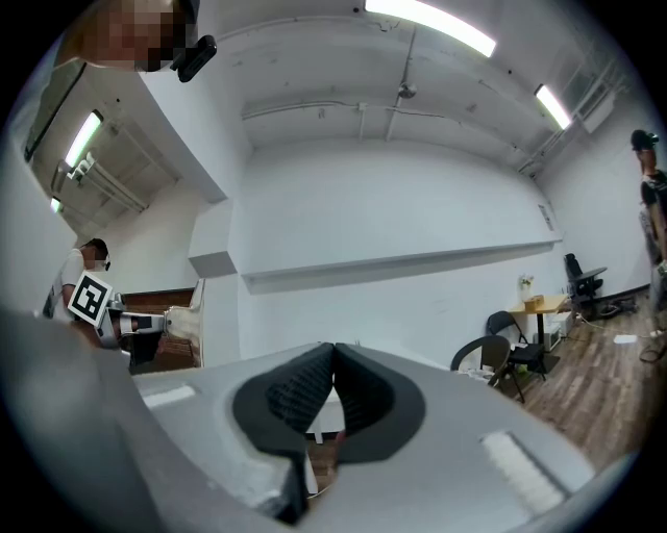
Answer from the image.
Q: please estimate depth for point (346, 218)
A: Around 1.31 m
Q: How much distance lies between point (450, 289) and point (454, 239), point to point?
A: Around 0.48 m
Q: How far is point (455, 314) from me, looking through this camera?
A: Around 1.23 m
Q: Please tell me the depth of point (454, 239) as seen from the camera.
A: Around 1.27 m
Q: Give me the depth of point (405, 349).
A: Around 1.14 m
Q: Estimate the distance from the camera to point (450, 289).
A: Around 1.30 m
